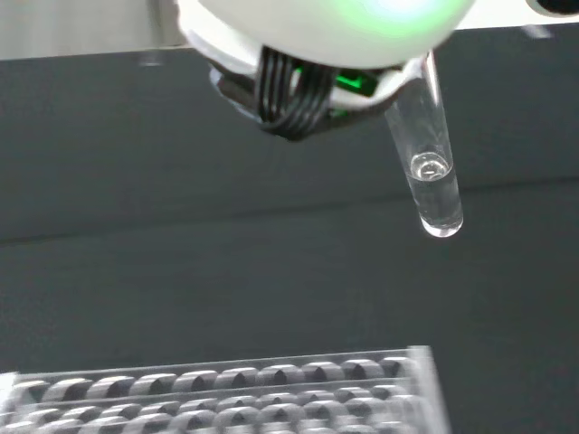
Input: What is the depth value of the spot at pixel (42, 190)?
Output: Roughly 0.533 meters.
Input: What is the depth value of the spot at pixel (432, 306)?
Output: Roughly 0.455 meters.
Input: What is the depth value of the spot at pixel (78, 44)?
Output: Roughly 1.400 meters.
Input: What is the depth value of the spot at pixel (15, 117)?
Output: Roughly 0.613 meters.
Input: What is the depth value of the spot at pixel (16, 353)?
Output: Roughly 0.407 meters.
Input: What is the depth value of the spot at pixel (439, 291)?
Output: Roughly 0.466 meters.
